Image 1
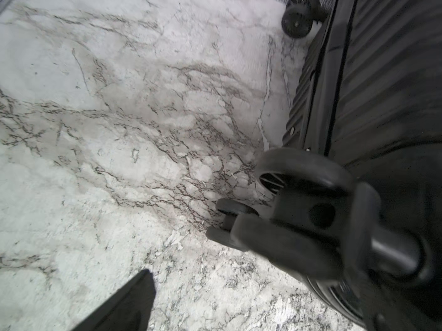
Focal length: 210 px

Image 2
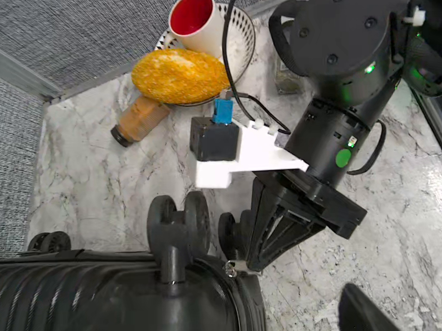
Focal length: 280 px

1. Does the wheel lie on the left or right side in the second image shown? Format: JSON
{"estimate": "left"}
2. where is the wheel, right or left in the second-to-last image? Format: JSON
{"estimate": "right"}
